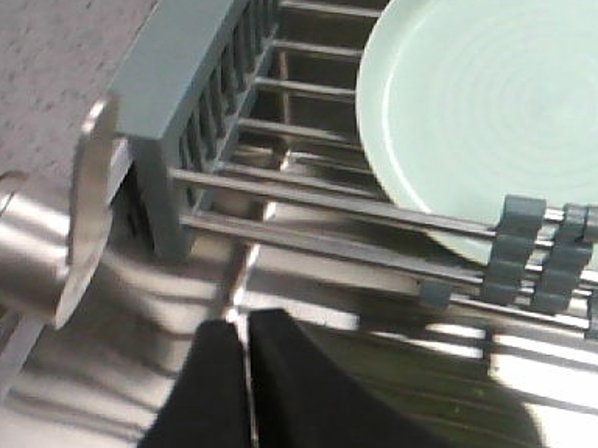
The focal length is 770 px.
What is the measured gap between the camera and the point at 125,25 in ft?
1.373

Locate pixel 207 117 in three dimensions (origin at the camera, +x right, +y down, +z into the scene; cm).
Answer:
(-4.4, -5.2, 36.9)

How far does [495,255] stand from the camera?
306 millimetres

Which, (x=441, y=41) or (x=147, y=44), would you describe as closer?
(x=147, y=44)

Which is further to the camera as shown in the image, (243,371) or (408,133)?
(408,133)

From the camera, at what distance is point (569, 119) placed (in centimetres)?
38.6

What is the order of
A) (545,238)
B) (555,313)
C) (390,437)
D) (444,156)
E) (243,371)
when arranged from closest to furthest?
(390,437)
(243,371)
(545,238)
(555,313)
(444,156)

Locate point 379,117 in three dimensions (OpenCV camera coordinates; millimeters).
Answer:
(39, -52, 381)

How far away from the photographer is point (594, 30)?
0.395 meters

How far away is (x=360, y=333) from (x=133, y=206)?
0.481ft

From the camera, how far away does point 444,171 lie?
0.375m

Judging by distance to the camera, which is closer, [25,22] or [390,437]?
[390,437]

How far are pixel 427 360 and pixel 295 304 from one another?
0.253ft

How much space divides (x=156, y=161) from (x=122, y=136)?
0.059 feet

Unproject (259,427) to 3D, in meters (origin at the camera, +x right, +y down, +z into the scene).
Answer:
(-0.005, 0.027, 0.103)

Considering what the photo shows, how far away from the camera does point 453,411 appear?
1.284ft

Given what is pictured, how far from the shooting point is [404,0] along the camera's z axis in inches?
15.34

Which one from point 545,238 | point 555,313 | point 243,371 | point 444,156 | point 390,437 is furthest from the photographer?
point 444,156

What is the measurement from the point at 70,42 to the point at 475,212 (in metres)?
0.225

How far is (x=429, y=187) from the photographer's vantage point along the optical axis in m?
0.370

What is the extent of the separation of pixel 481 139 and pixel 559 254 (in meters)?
0.102

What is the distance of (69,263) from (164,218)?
0.128m

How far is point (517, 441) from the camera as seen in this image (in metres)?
0.380
